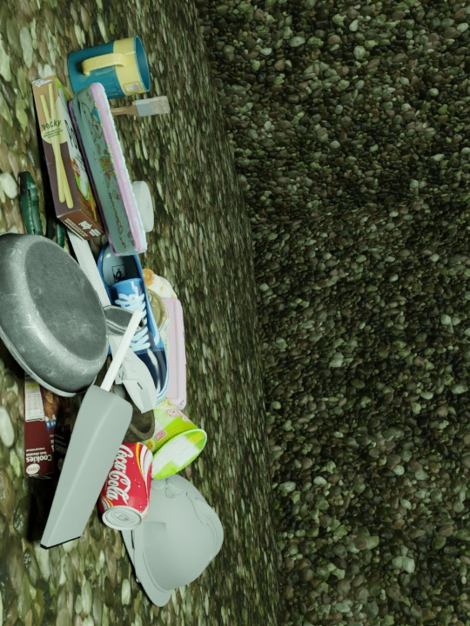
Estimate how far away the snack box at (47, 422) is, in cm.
84.5
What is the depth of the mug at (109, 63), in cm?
118.3
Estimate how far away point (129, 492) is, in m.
0.999
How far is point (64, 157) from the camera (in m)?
1.009
